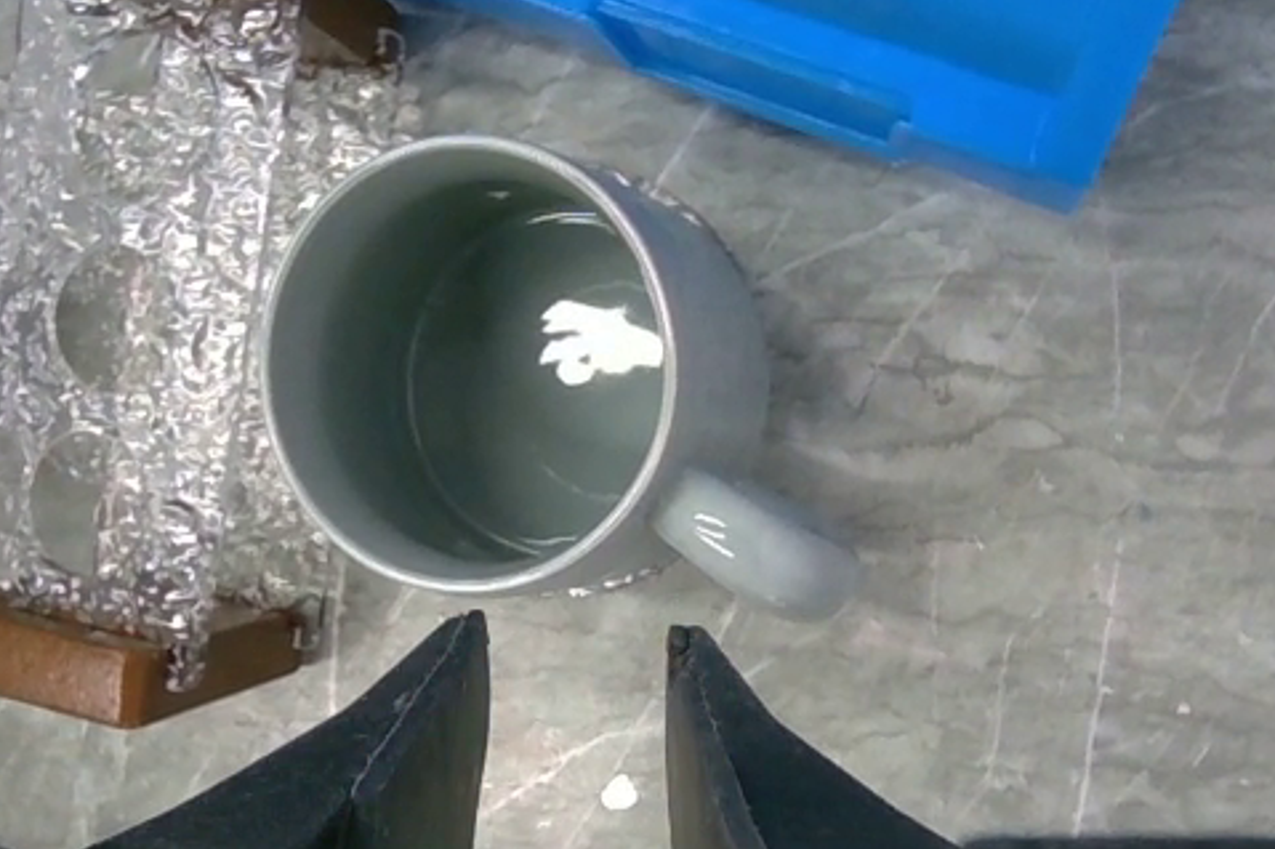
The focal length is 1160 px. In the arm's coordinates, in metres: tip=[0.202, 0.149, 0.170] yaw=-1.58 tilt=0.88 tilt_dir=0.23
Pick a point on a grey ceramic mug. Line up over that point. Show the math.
Grey ceramic mug: pixel (512, 355)
Going straight down, the gripper lands at: (702, 582)
Error right in the image ≈ -0.067 m
Error up in the image ≈ 0.052 m
Image right, in the arm's axes = (cos(yaw), sin(yaw)) = (cos(-1.58), sin(-1.58)) = (-0.009, -1.000)
Image up, in the arm's axes = (-sin(yaw), cos(yaw)) = (1.000, -0.009)
Move = error right × image right + error up × image up = -0.067 × (-0.009, -1.000) + 0.052 × (1.000, -0.009) = (0.053, 0.067) m
New position = tip + move = (0.202, 0.149) + (0.053, 0.067) = (0.255, 0.216) m
Distance to move = √(0.053² + 0.067²) = 0.085 m
Already lined up (within 0.02 m)? 0.085 ≥ 0.02, so no
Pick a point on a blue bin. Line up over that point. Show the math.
Blue bin: pixel (919, 9)
Going straight down, the gripper lands at: (702, 582)
Error right in the image ≈ 0.039 m
Error up in the image ≈ 0.137 m
Image right, in the arm's axes = (cos(yaw), sin(yaw)) = (cos(-1.58), sin(-1.58)) = (-0.009, -1.000)
Image up, in the arm's axes = (-sin(yaw), cos(yaw)) = (1.000, -0.009)
Move = error right × image right + error up × image up = 0.039 × (-0.009, -1.000) + 0.137 × (1.000, -0.009) = (0.137, -0.040) m
New position = tip + move = (0.202, 0.149) + (0.137, -0.040) = (0.339, 0.109) m
Distance to move = √(0.137² + (-0.040)²) = 0.143 m
Already lined up (within 0.02 m)? 0.143 ≥ 0.02, so no
